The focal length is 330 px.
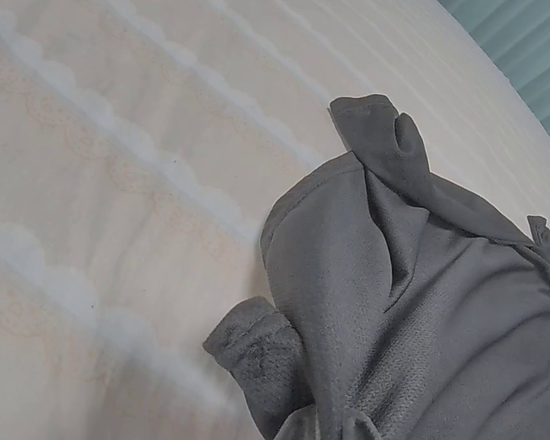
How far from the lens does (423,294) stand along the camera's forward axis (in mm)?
189

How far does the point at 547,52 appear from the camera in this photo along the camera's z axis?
108.7cm

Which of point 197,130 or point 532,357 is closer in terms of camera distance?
point 197,130

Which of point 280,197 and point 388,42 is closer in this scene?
point 280,197

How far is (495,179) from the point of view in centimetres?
39.0

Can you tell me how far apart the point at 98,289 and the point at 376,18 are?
501 millimetres

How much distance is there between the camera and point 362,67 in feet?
1.06

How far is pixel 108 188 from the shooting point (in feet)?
0.48

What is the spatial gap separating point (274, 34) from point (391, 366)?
0.27 meters

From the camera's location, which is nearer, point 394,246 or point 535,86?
point 394,246

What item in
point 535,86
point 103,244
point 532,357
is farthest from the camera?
point 535,86

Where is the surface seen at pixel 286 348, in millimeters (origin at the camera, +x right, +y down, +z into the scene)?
(3, 43, 104)

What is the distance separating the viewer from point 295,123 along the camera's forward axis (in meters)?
0.23

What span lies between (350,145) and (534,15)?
5.125 feet

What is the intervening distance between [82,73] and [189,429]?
184mm

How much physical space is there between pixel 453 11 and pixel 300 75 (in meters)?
1.47

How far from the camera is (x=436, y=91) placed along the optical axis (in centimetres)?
41.6

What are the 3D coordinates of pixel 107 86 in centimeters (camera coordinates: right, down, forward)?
(-9.3, -7.3, 17.0)

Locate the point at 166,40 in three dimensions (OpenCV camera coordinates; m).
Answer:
(-0.076, -0.120, 0.207)

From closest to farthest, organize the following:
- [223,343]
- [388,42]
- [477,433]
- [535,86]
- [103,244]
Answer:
1. [223,343]
2. [103,244]
3. [477,433]
4. [388,42]
5. [535,86]

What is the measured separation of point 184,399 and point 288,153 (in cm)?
15.4

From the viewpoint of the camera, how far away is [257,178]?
19.0 centimetres

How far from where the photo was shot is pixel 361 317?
146 mm
